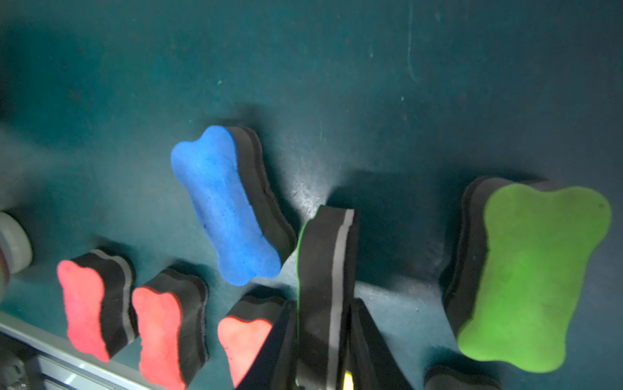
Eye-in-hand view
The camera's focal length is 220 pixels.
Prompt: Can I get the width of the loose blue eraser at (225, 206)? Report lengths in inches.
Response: 1.5 inches, roughly.

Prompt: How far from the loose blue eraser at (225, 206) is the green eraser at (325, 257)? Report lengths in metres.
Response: The distance is about 0.054 metres.

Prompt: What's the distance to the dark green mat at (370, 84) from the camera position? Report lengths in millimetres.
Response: About 99 millimetres.

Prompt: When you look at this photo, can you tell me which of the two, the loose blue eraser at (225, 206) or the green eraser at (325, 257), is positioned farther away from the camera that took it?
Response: The loose blue eraser sits farther back.

